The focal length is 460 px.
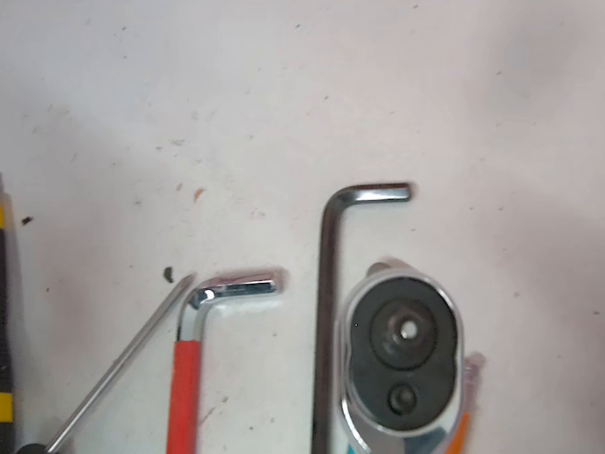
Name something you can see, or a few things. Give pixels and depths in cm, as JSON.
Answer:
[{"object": "ratchet", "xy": [400, 363], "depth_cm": 8.4}]

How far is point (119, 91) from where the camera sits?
1.034 ft

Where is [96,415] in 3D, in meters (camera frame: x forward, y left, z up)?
(0.243, 0.098, -0.088)

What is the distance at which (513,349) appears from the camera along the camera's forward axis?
190 mm

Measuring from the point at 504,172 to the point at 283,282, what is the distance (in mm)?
122

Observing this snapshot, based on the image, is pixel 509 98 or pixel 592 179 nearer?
pixel 592 179

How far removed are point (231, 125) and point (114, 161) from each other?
0.071 metres

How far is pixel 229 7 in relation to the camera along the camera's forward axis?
12.37 inches

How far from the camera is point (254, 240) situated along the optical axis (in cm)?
25.1

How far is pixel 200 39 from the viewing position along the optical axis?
0.312 meters

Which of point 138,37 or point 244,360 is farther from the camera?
point 138,37

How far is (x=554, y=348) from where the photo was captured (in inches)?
7.27

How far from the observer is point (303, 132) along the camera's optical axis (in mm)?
266

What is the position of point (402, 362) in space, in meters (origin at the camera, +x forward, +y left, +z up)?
(0.084, -0.019, -0.024)

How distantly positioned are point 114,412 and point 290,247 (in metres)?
0.113

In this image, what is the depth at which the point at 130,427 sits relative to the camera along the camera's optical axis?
0.235 meters

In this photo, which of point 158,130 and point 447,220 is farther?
point 158,130

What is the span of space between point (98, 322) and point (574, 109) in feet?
0.874
